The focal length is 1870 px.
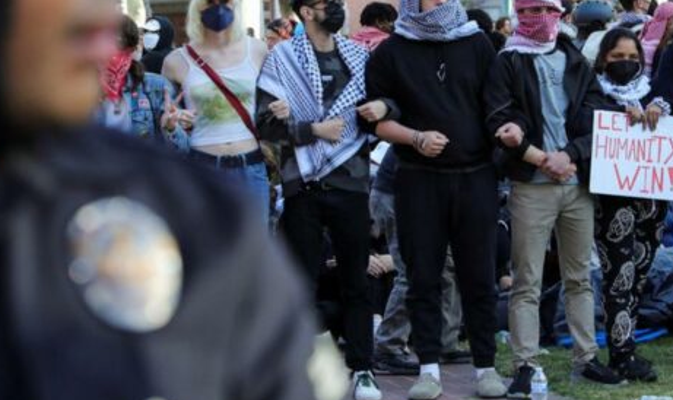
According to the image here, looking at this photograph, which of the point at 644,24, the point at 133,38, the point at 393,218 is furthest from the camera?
the point at 644,24

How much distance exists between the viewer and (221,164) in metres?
9.39

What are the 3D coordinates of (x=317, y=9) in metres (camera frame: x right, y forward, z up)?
(-0.10, 9.75, 0.99)

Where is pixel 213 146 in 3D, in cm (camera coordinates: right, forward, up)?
(-62, 948, 27)

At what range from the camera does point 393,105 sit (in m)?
9.53

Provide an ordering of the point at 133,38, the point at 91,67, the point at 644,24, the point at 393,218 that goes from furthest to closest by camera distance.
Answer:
the point at 644,24 > the point at 393,218 > the point at 133,38 > the point at 91,67

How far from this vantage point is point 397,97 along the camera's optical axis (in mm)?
9594

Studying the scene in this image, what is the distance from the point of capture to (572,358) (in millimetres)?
10350

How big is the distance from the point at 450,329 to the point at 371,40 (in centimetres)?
239

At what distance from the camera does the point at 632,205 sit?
10114 mm

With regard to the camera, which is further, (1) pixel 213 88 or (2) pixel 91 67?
(1) pixel 213 88

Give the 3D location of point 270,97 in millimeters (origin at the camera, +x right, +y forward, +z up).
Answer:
(-333, 9478, 521)

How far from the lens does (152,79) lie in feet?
30.8

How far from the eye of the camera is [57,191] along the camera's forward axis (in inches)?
64.2

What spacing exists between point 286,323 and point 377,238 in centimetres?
1016

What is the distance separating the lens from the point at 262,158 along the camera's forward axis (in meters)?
9.58

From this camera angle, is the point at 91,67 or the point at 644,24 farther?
the point at 644,24

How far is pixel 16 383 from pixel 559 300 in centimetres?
1019

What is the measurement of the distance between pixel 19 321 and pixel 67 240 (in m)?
0.09

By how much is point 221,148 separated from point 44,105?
7935 mm

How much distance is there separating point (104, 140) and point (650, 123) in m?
8.53

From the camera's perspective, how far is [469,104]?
31.2 feet

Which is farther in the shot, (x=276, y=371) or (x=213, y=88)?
(x=213, y=88)
